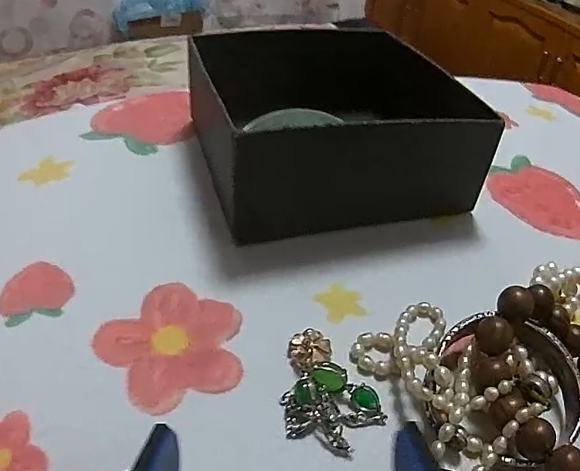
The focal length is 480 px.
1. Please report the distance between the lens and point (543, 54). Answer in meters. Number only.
1.301
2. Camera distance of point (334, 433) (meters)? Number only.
0.142
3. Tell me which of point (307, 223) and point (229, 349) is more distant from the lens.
point (307, 223)
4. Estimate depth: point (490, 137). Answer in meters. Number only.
0.204
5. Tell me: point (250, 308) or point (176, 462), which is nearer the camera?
point (176, 462)
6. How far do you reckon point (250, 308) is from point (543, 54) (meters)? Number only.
1.530
